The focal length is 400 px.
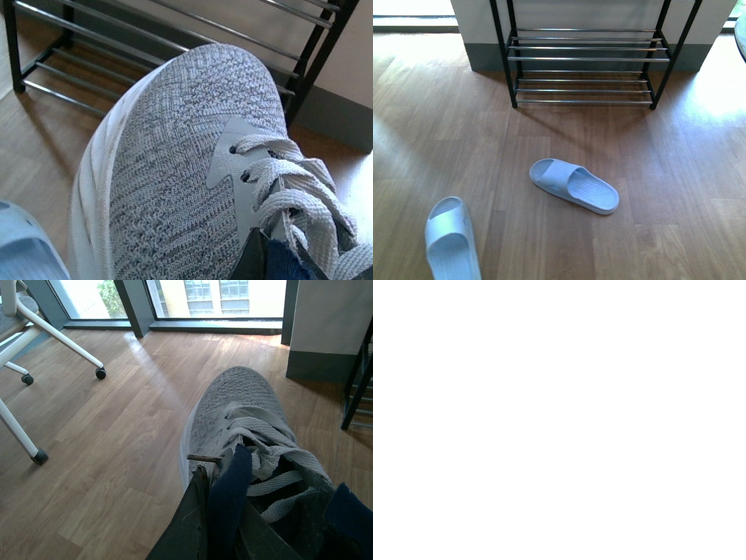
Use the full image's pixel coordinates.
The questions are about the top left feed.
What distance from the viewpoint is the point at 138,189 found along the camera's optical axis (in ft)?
0.458

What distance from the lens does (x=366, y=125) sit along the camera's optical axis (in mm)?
874

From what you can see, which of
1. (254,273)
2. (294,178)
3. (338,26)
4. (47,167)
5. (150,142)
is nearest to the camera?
(254,273)

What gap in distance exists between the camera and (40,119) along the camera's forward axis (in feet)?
2.578

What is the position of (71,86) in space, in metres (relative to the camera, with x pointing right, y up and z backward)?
(-0.232, 0.109, -0.860)

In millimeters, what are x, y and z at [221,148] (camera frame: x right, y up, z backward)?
(12, -3, -143)

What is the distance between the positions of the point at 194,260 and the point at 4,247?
22.07 inches

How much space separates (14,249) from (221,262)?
22.22 inches

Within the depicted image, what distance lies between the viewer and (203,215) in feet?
0.406

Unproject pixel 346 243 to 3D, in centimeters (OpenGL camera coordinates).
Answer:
(4.3, -2.8, -10.3)

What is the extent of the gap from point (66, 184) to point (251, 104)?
0.581 metres

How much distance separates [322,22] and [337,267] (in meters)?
0.496

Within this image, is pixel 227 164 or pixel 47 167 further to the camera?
pixel 47 167

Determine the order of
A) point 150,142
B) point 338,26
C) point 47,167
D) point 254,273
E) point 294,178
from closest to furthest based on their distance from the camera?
point 254,273
point 294,178
point 150,142
point 338,26
point 47,167

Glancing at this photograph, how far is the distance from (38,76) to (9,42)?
0.299 feet

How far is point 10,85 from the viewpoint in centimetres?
83.0

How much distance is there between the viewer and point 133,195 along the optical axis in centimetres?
13.9

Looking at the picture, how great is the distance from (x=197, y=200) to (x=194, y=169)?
14 mm

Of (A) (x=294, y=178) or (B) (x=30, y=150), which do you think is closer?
(A) (x=294, y=178)

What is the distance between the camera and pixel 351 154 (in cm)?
93.4

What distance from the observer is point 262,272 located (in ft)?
0.254

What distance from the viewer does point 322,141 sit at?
94.0 cm
